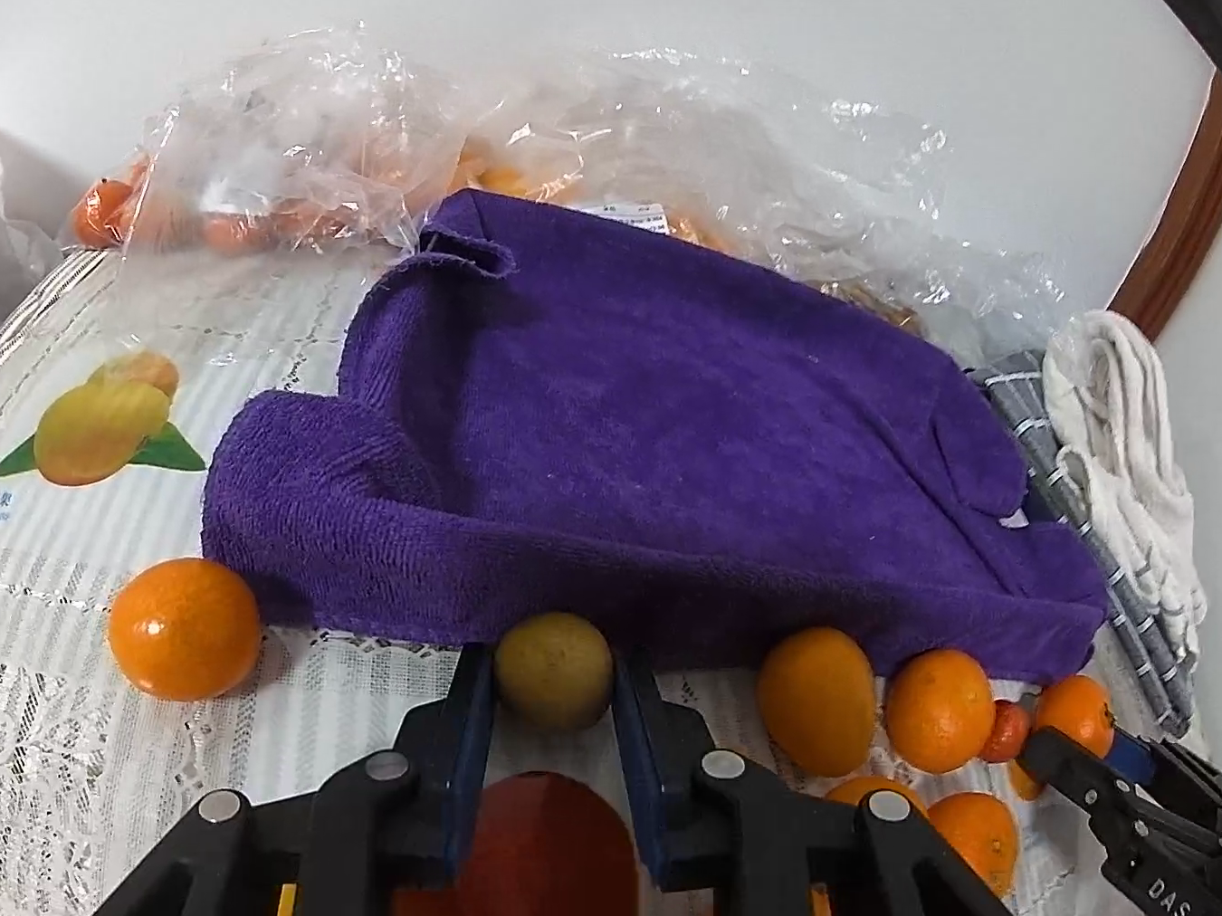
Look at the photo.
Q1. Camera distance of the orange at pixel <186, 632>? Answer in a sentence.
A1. The depth is 9.3 centimetres.

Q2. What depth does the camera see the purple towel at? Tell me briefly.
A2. About 19.7 centimetres.

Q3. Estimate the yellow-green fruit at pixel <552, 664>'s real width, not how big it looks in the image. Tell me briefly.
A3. About 2.4 centimetres, judging by the image.

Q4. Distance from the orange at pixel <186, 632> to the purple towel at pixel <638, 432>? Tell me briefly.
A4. Approximately 15.7 centimetres.

